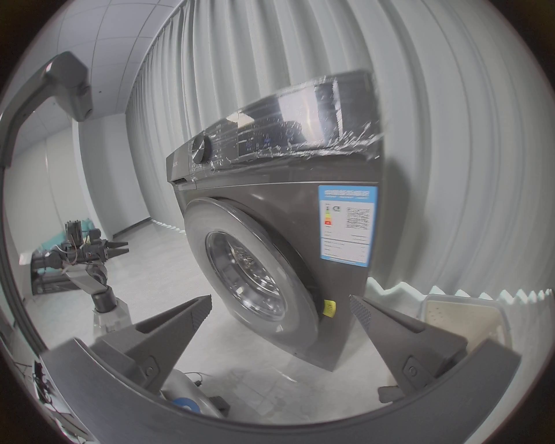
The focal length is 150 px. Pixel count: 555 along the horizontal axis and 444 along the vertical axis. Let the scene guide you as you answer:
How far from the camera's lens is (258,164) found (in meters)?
0.211

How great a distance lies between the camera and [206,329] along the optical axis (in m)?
0.687

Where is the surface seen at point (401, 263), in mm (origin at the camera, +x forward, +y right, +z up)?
(617, 626, -210)

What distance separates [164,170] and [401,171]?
91.09 inches

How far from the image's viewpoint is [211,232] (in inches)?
14.86

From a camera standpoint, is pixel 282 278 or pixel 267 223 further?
pixel 267 223

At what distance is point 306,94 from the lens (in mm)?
141

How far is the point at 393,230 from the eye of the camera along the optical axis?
1.986ft

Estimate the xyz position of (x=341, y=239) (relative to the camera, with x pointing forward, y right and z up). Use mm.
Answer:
(191, 85, -24)

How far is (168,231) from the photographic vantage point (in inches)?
86.09

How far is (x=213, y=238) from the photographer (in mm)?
433

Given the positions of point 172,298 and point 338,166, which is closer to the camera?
point 338,166

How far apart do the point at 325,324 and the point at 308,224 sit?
0.806 ft

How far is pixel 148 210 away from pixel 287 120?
12.987 ft

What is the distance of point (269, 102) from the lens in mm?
169

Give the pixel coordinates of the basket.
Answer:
[469, 319]

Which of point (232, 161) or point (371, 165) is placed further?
point (232, 161)

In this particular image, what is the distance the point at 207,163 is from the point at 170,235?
2.358 meters
